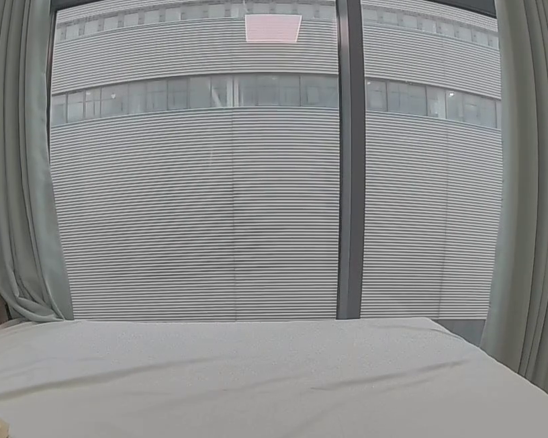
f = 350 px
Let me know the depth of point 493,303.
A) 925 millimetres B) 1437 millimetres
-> B)
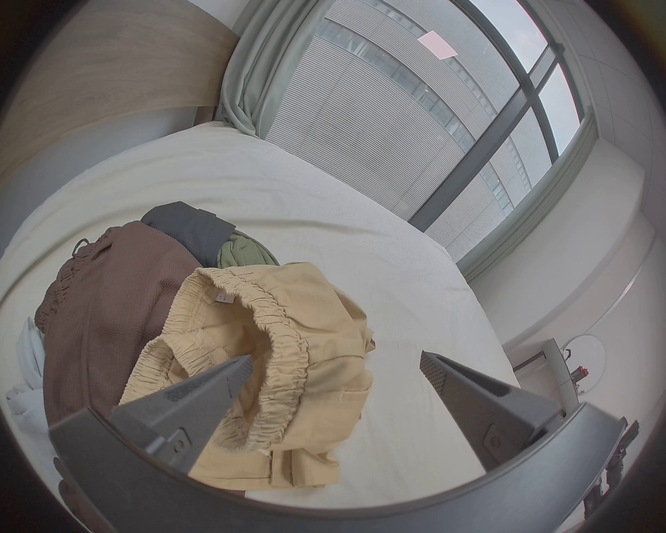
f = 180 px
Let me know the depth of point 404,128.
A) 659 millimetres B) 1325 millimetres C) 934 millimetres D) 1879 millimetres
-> C)
